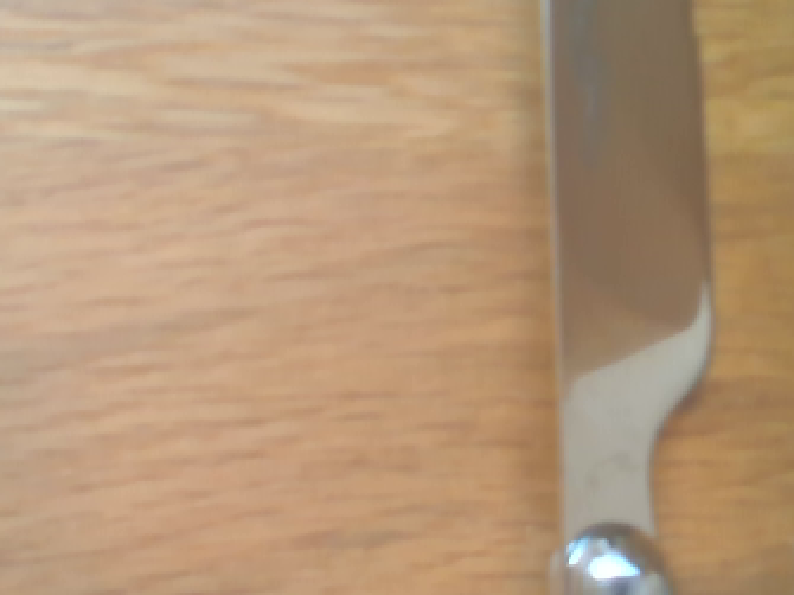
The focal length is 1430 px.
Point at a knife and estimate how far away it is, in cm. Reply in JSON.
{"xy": [622, 60], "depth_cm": 15.6}
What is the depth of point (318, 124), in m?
0.155
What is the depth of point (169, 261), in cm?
15.4
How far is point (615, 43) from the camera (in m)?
0.156
